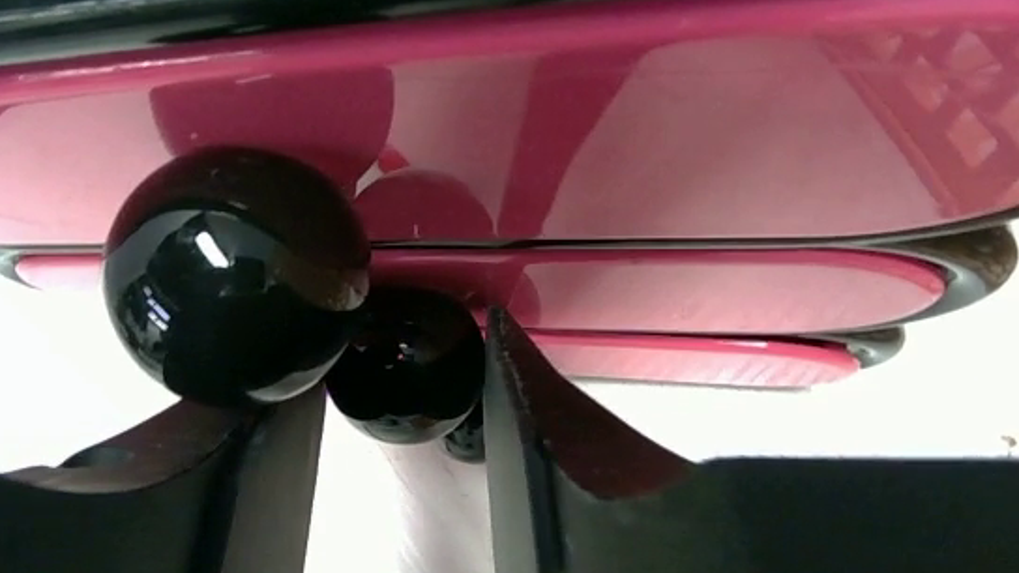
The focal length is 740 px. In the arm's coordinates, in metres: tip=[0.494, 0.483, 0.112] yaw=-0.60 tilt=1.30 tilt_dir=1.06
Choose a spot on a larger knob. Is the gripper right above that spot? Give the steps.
Larger knob: pixel (236, 276)
Where the gripper would land: (407, 326)
Error right in the image ≈ 0.002 m
Error up in the image ≈ -0.013 m, ignoring height (the point only appears above the landing spot because of the viewpoint)
Image right, in the arm's axes = (cos(yaw), sin(yaw)) = (cos(-0.60), sin(-0.60)) = (0.825, -0.565)
Image up, in the arm's axes = (-sin(yaw), cos(yaw)) = (0.565, 0.825)
Move = error right * image right + error up * image up = 0.002 * (0.825, -0.565) + (-0.013) * (0.565, 0.825) = (-0.006, -0.012) m
Goal = tip + move = (0.494, 0.483) + (-0.006, -0.012) = (0.488, 0.471) m
Distance to move = sqrt((-0.006)^2 + (-0.012)^2) = 0.013 m
Lined up (within 0.02 m)? 0.013 < 0.02, so yes
